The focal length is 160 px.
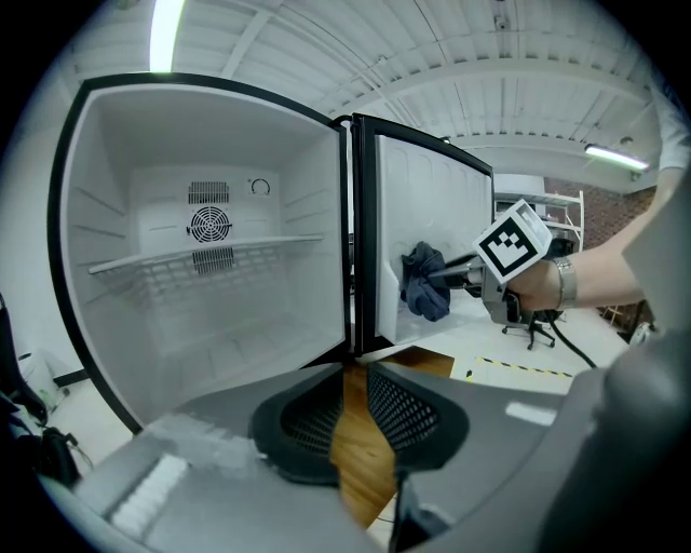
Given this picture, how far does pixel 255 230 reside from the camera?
0.35 m

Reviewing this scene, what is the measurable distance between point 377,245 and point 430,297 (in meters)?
0.14

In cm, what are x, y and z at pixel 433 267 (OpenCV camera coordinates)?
(14.7, -2.6, 27.7)

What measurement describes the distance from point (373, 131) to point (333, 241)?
209mm

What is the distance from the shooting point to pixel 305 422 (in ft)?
0.20

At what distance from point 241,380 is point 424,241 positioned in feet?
1.37

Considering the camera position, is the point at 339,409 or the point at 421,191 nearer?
the point at 339,409

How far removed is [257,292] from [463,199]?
0.56 meters

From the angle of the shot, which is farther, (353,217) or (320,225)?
(320,225)

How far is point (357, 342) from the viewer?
1.083 feet

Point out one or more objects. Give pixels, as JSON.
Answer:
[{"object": "wire shelf", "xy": [206, 264]}]

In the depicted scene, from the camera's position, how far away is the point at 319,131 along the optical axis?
0.22 metres

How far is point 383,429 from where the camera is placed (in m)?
0.08

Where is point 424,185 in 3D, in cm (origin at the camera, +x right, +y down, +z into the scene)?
(14.5, -19.3, 28.2)

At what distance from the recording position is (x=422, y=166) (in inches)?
10.66

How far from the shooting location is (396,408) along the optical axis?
0.07 meters

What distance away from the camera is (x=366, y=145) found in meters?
0.22

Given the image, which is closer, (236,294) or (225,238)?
(225,238)
